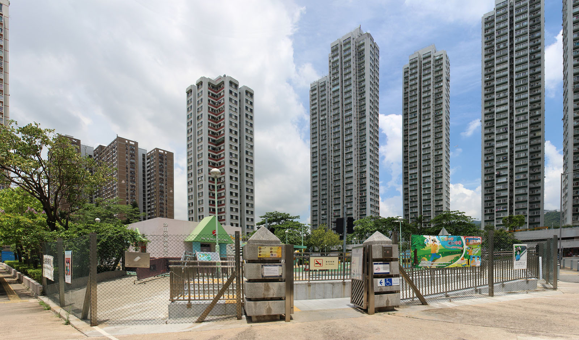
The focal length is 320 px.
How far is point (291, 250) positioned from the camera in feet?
26.3

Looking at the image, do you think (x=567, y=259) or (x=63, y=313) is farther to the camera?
(x=567, y=259)

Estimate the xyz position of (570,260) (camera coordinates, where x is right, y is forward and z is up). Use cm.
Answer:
(2754, 3175, -885)

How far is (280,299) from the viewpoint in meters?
7.89

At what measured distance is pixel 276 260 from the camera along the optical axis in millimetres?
8062

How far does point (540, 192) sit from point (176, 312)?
95798mm

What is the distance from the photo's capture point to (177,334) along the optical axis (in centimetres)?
676

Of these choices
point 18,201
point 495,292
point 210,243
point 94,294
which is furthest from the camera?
point 210,243

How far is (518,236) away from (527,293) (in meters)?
69.8

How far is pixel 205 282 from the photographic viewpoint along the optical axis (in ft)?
31.0

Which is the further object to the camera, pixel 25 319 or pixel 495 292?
pixel 495 292

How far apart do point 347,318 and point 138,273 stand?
13057mm

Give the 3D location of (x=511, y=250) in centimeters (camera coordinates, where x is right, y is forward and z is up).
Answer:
(962, 1405, -348)

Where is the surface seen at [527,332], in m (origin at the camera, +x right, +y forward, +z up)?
(4.85, 6.61, -3.33)

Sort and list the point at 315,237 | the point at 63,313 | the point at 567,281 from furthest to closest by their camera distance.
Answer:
the point at 315,237, the point at 567,281, the point at 63,313

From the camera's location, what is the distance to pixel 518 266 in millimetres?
12555

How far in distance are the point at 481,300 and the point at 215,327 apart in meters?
8.71

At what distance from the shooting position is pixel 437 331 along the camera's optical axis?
683cm

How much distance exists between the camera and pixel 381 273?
902 centimetres

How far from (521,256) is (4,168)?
25.5m

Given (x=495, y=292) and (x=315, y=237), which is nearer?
(x=495, y=292)

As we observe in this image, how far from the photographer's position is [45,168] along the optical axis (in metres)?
18.7

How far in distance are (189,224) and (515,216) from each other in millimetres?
70028
